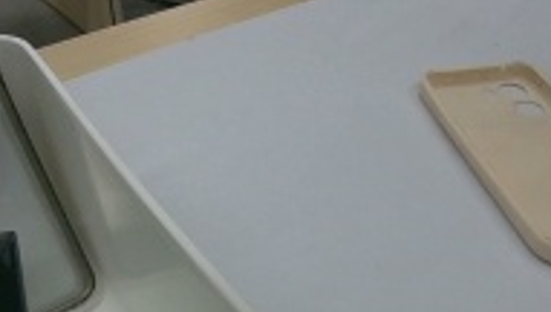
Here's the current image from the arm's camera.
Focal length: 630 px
Check the photo: how much farther is pixel (454, 70) than pixel (171, 278)? approx. 228 mm
For my depth test, please say which of pixel (59, 15) and the beige case near (549, 166) is the farther object. pixel (59, 15)
Report the point-to-point distance between the beige case near (549, 166) and pixel (434, 296). approx. 124 mm
distance camera pixel (434, 296) approx. 270 mm
